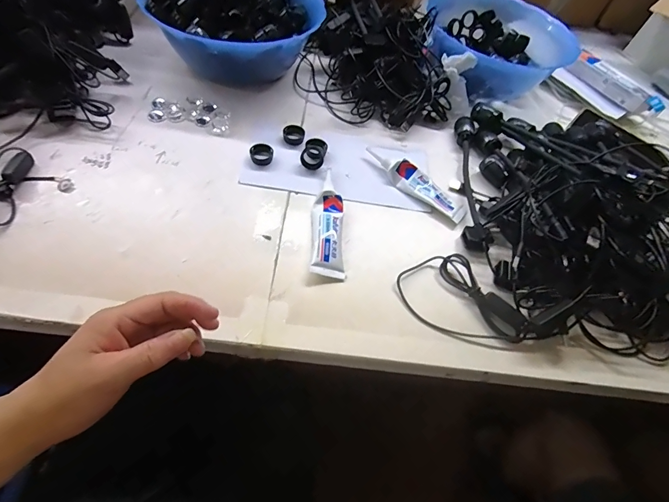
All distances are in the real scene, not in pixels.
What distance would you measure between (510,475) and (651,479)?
0.205 meters

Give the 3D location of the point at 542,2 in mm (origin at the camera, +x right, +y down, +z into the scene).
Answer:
(455, -544, 812)

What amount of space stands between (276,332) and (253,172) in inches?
8.23

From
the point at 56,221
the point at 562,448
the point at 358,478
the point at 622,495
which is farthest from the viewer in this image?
the point at 358,478

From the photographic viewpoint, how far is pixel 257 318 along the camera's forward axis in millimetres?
351

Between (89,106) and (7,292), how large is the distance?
0.784 ft

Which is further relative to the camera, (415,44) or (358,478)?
(358,478)

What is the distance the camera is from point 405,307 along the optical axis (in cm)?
38.7

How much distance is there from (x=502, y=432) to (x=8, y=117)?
2.925ft

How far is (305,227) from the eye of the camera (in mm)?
414

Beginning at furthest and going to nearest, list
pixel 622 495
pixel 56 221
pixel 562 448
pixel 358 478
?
pixel 358 478
pixel 562 448
pixel 622 495
pixel 56 221

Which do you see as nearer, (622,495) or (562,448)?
(622,495)

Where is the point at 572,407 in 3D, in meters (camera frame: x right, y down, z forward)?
(0.408, 0.267, 0.635)

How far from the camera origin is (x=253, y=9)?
0.489 metres

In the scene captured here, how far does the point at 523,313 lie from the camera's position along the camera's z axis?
1.270ft

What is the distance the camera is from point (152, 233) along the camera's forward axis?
0.388 meters

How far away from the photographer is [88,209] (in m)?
0.395

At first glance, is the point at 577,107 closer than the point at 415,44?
No

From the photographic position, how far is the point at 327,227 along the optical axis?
409 millimetres

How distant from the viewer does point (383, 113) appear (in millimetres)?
542

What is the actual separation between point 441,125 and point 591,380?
0.385 metres

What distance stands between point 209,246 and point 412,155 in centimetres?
29.7

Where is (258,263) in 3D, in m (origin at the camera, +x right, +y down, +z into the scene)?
(-0.079, 0.013, 0.385)
